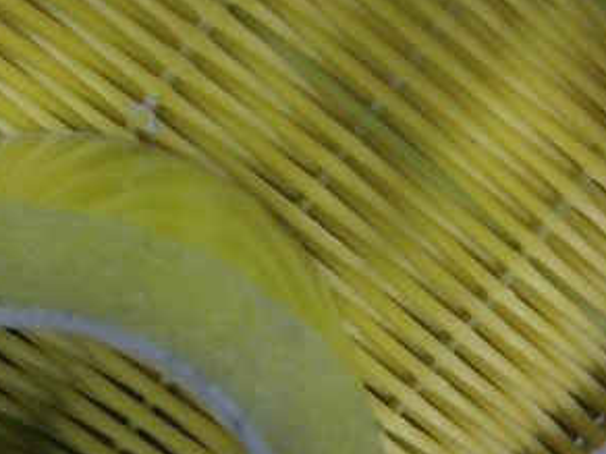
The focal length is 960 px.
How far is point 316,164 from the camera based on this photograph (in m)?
0.178

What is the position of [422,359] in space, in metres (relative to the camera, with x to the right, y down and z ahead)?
(0.023, 0.026, 0.191)

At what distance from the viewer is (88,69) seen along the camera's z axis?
0.548 feet

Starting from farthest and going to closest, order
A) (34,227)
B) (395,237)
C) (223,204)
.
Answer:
(395,237) > (223,204) > (34,227)

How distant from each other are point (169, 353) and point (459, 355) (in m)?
0.077

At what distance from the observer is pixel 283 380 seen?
5.27 inches

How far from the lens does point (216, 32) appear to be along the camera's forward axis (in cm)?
16.7

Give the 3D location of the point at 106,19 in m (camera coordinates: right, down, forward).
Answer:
(-0.034, -0.036, 0.165)

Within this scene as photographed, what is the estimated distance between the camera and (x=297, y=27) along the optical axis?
6.60 inches

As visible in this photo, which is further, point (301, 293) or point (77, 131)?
point (77, 131)

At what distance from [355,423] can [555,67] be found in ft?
0.252

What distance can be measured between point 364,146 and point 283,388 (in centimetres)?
5.7

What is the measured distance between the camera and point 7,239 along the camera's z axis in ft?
0.416

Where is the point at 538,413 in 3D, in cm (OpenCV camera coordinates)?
(4.6, 3.7, 19.5)

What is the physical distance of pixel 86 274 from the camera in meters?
0.128

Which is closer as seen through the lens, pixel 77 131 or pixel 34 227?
pixel 34 227

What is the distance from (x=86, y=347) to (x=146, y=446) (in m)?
0.024

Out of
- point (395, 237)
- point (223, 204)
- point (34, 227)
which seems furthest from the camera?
point (395, 237)

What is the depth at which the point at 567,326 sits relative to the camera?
0.191 metres

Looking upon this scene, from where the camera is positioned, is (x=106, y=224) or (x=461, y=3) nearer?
(x=106, y=224)

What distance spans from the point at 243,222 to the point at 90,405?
5.7 centimetres

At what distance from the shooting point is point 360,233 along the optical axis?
18.1 cm

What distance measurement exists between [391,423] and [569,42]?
0.263ft
